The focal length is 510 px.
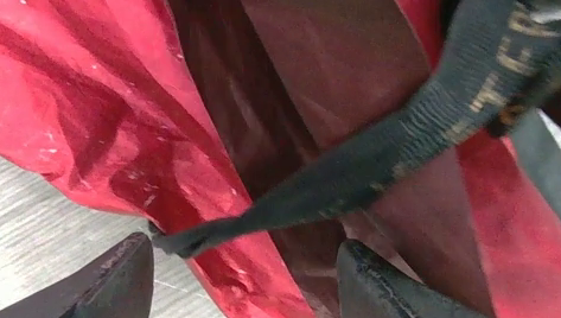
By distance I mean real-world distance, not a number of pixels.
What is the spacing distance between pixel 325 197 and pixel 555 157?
0.184 metres

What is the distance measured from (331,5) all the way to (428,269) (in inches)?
2.26

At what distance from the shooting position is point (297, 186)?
111 millimetres

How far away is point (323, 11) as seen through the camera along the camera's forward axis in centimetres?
9.7

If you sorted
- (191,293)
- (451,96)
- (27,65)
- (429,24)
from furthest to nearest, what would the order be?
1. (191,293)
2. (27,65)
3. (429,24)
4. (451,96)

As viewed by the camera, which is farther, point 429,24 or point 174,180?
point 174,180

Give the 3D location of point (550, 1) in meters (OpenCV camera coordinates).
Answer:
(0.117, -0.068, 0.231)

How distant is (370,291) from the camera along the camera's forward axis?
107 mm

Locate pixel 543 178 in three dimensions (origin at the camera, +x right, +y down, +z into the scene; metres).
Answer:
(0.123, 0.010, 0.246)

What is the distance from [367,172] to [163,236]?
3.79 inches

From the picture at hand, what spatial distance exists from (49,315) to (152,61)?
0.090 metres

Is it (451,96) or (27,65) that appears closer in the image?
(451,96)

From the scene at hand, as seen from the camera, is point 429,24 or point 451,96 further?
point 429,24

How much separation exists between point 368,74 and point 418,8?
0.102ft

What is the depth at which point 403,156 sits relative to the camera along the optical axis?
0.313ft

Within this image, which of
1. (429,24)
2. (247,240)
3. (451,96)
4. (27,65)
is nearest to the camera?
(451,96)

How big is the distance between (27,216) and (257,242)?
94 mm

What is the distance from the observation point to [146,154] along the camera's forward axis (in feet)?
0.560

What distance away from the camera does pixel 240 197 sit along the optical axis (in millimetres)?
185

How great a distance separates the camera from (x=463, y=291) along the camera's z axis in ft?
0.349

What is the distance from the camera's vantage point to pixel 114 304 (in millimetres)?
103

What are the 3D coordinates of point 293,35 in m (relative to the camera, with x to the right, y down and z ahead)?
(0.002, -0.024, 0.102)

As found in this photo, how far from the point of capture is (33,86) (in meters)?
0.160
